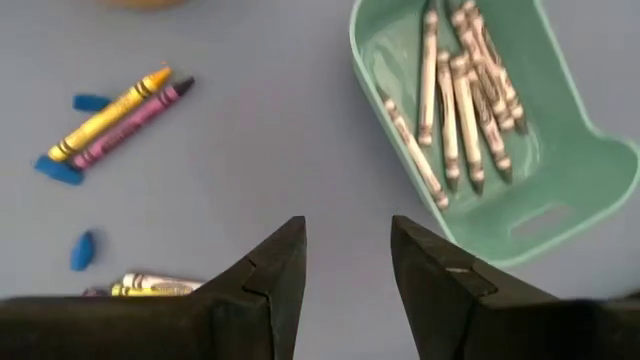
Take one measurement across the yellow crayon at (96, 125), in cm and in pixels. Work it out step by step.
True span: about 9.2 cm
Opposite edges: (52, 159), (170, 69)
Apparent span = sqrt((170 - 52)^2 + (159 - 69)^2) = 148 px
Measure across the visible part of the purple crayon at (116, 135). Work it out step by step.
True span: about 9.4 cm
Opposite edges: (74, 167), (193, 78)
Apparent span = sqrt((193 - 74)^2 + (167 - 78)^2) = 149 px
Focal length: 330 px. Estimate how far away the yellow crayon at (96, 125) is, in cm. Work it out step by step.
Distance = focal length * true span / apparent span = 330 * 9.2 / 148 = 20.5 cm
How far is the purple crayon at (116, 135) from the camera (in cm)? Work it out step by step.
Distance = focal length * true span / apparent span = 330 * 9.4 / 149 = 20.8 cm
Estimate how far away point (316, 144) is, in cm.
21.3
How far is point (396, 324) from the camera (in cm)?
23.1
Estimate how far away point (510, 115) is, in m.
0.205
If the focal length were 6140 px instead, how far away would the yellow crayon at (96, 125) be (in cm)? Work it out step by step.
Distance = focal length * true span / apparent span = 6140 * 9.2 / 148 = 381.7 cm
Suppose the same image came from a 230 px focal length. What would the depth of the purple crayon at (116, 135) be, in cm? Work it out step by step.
Distance = focal length * true span / apparent span = 230 * 9.4 / 149 = 14.5 cm
